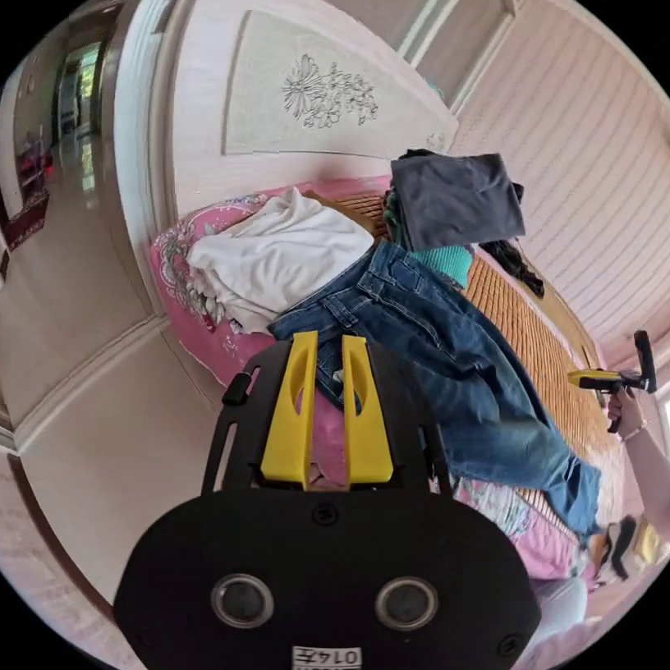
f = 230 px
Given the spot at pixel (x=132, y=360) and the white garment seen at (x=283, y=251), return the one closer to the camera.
The white garment seen at (x=283, y=251)
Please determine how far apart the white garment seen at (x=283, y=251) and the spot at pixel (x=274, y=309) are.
13.1 cm
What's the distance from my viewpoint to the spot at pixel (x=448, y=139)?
140.4 cm
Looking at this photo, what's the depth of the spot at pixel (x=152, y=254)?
44.0 cm
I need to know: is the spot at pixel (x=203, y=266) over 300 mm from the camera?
Yes
